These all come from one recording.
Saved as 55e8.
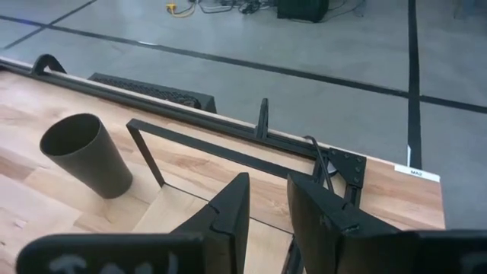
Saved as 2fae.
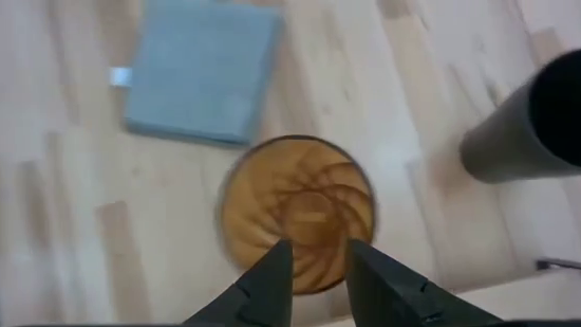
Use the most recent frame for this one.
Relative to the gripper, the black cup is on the right.
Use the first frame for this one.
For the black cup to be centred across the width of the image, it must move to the right.
